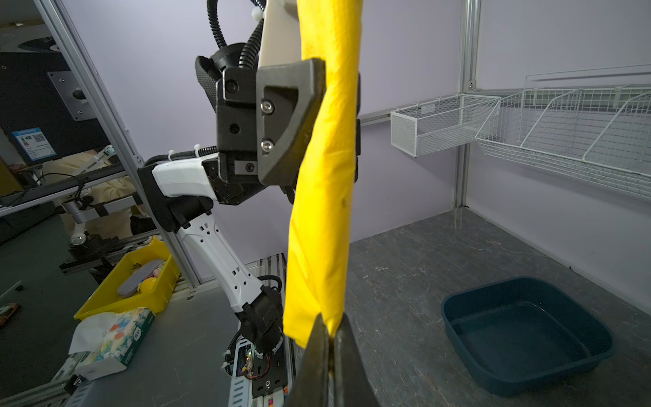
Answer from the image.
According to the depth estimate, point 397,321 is 0.537 m from the camera.
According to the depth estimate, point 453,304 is 0.493 m from the camera.
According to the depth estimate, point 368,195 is 0.829 m from the camera.
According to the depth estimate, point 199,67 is 0.202 m from the camera.
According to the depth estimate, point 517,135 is 0.642 m from the camera.
